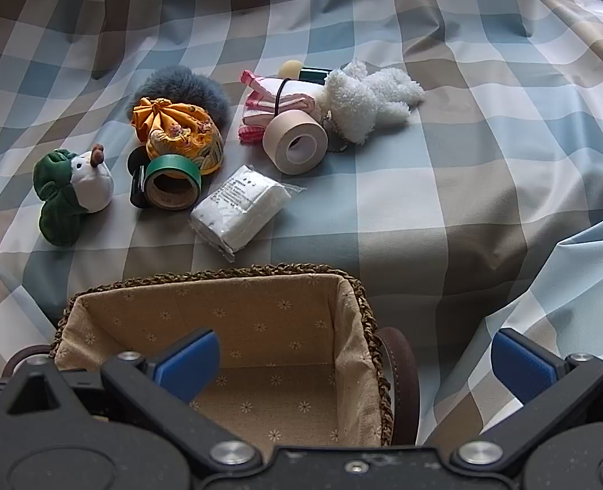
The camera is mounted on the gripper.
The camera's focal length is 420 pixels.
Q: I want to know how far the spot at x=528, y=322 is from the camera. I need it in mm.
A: In camera coordinates, the spot at x=528, y=322 has a depth of 222 millimeters.
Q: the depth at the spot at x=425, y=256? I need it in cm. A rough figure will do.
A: The spot at x=425, y=256 is at a depth of 29 centimeters.
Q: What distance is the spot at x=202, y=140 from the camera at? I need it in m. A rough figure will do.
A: The camera sees the spot at x=202, y=140 at a depth of 0.34 meters.
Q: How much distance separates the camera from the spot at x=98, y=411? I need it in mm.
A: From where the picture was taken, the spot at x=98, y=411 is about 91 millimeters away.
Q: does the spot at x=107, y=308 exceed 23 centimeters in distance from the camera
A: yes
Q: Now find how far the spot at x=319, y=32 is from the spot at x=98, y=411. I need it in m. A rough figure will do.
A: The vector from the spot at x=98, y=411 to the spot at x=319, y=32 has a length of 0.56 meters.
